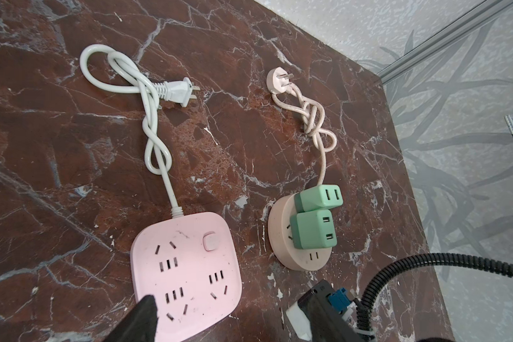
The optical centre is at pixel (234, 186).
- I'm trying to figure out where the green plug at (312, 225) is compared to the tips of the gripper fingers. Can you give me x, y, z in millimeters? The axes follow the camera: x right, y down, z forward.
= 92, -9, 154
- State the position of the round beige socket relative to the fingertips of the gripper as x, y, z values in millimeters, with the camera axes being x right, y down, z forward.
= 81, 35, 175
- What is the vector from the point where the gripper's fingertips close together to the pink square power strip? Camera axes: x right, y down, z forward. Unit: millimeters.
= -46, 14, 102
